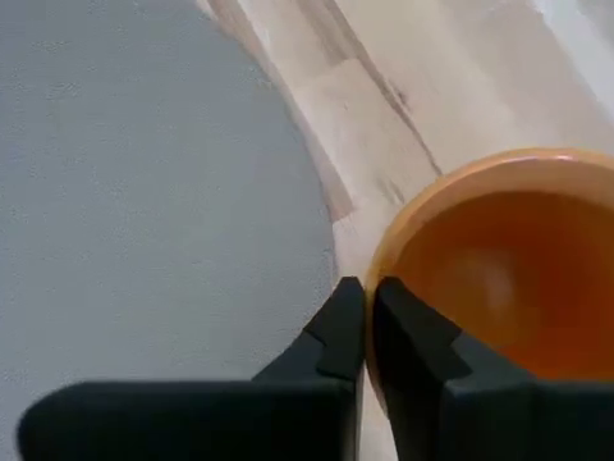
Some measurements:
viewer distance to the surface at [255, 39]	21 centimeters
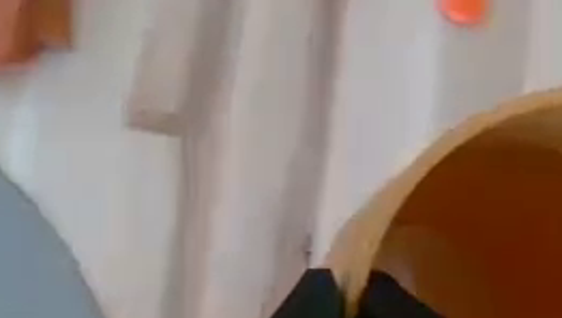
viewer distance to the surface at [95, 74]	30 centimeters
